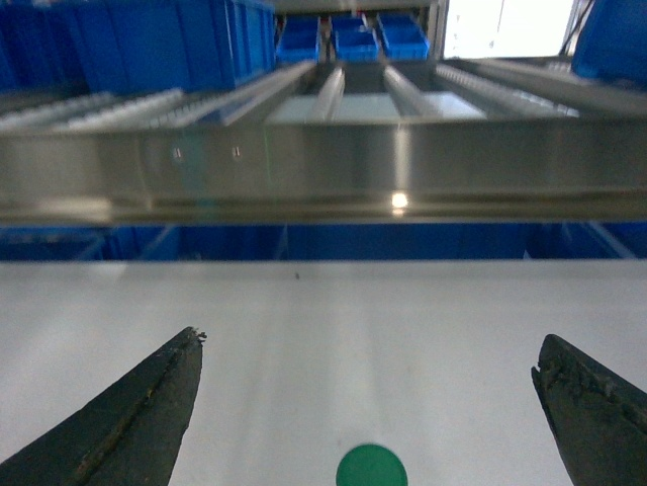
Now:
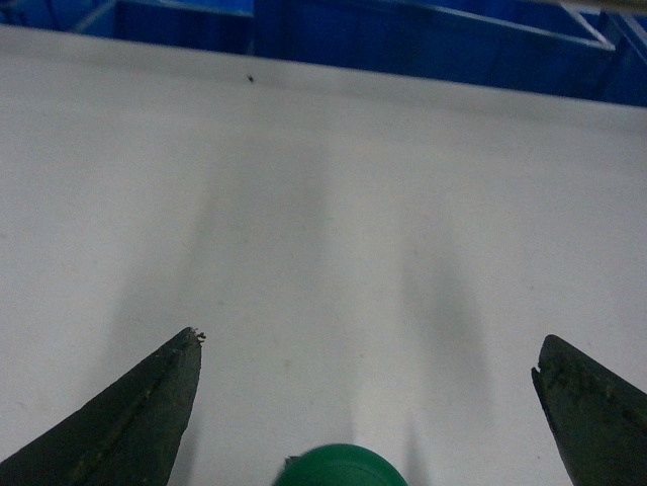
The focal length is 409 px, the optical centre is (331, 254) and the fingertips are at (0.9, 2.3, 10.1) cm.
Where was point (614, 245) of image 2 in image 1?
[527, 328]
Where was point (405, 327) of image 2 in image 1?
[402, 389]
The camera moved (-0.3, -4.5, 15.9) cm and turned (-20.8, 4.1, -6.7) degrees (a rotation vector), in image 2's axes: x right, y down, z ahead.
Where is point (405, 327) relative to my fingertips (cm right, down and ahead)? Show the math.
Same point in image 1: (402, 389)
Lens distortion: small
With the camera's turn undone = (402, 389) rotated by (20.8, -4.1, 6.7) degrees = (362, 241)
Disparity in y = 241 − 327 = -86 px
Pixels from centre = 241 − 254 = -13 px
Depth = (focal length × move down − pixels from centre × move ahead) / disparity = (409 × (-4.5) − (-13) × 15.9) / (-86) = (-1840.5 − (-206.7)) / (-86) = -1633.8 / (-86) = 19.0 cm
Right of the camera = (x − centre x) × depth / focal length = (405 − 331) × 19.0 / 409 = 3.4 cm
Down from the camera = (y − centre y) × depth / focal length = (327 − 254) × 19.0 / 409 = 3.4 cm
Offset = (right, down, depth) − fingertips = (3.4, 3.4, 19.0) − (0.9, 2.3, 10.1) = (2.5, 1.1, 8.9) cm
Would closing now pinch that exact spot? no
